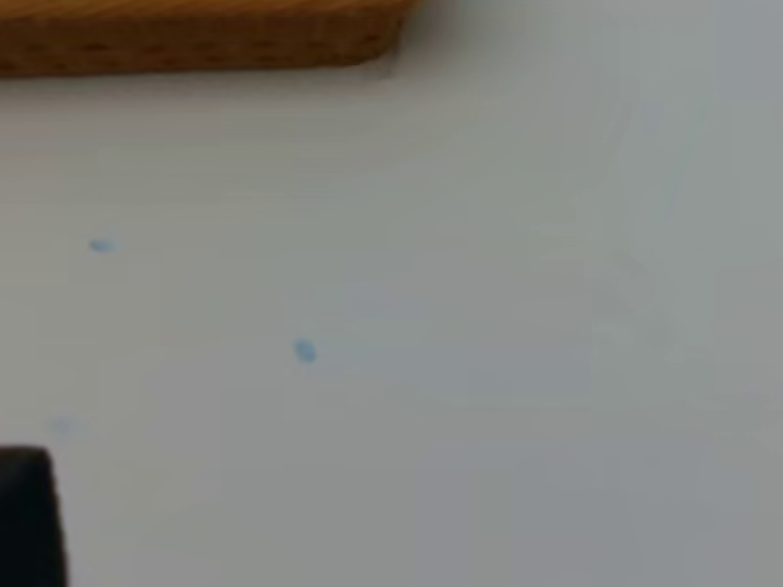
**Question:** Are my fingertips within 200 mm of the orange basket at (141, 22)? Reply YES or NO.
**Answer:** NO

